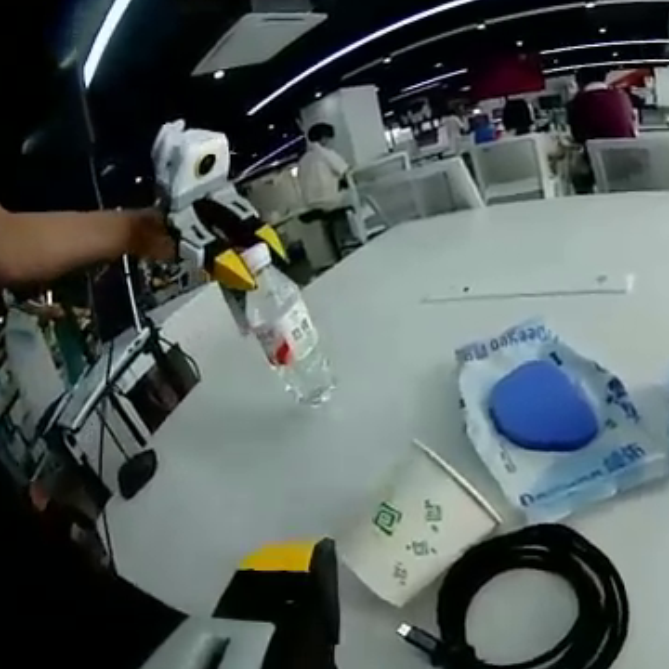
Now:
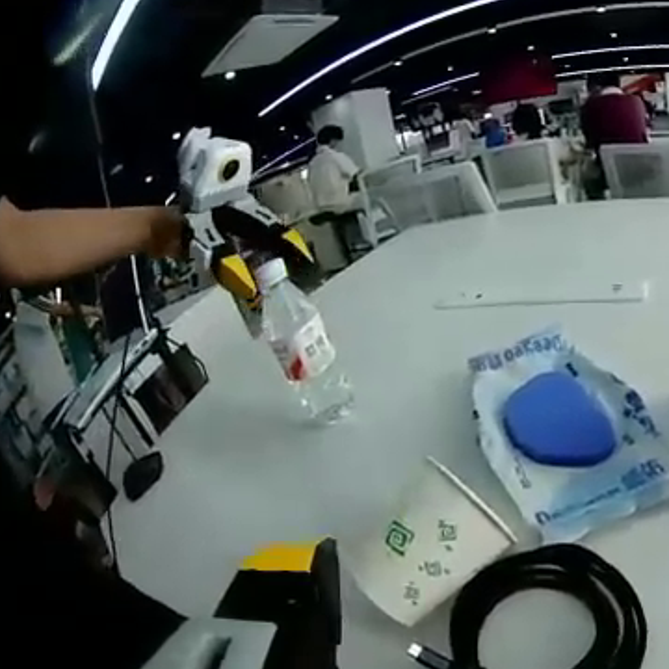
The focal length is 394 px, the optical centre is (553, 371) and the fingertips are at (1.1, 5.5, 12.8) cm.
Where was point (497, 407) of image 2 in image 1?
[483, 396]
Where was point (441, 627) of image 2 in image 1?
[429, 607]
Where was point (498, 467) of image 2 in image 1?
[484, 452]
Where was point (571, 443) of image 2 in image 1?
[554, 429]
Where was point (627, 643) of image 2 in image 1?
[609, 621]
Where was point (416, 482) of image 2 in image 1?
[403, 465]
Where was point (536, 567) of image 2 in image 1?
[522, 548]
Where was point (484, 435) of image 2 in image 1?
[470, 423]
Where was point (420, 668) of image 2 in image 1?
[409, 647]
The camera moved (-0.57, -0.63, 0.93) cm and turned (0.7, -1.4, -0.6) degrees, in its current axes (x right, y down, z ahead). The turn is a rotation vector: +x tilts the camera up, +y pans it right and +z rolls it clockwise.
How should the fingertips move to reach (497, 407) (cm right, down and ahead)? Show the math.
In image 1: (483, 396)
Lens distortion: small
Corrected for the turn = (483, 396) rotated by (-0.7, 1.4, 0.6) degrees = (493, 400)
Disparity in y = 400 − 407 = -7 px, too small to triangulate
Estimated depth ≈ 34.2 cm
Right of the camera ≈ -5.0 cm
Down from the camera ≈ 3.2 cm
Offset = (right, down, depth) − fingertips = (-5.0, 3.2, 34.2) − (1.1, 5.5, 12.8) = (-6.1, -2.3, 21.4) cm
Is that point where the fingertips would close? no
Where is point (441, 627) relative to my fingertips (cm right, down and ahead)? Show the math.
In image 1: (429, 607)
Lens distortion: too large to triangulate
Estimated depth ≈ 19.8 cm
Right of the camera ≈ -6.9 cm
Down from the camera ≈ 15.8 cm
Offset = (right, down, depth) − fingertips = (-6.9, 15.8, 19.8) − (1.1, 5.5, 12.8) = (-8.0, 10.3, 7.0) cm
Is that point where the fingertips would close? no
